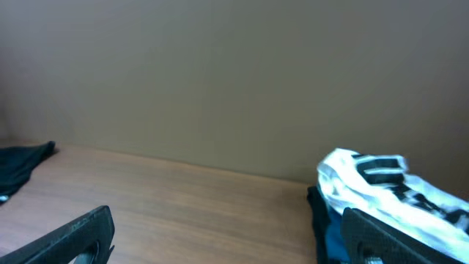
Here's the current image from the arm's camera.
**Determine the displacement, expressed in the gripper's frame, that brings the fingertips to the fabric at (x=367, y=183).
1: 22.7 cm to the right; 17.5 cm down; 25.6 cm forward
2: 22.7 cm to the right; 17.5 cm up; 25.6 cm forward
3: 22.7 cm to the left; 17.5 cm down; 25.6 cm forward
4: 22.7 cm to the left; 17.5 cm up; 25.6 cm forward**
1

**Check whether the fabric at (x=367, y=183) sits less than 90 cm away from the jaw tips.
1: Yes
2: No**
1

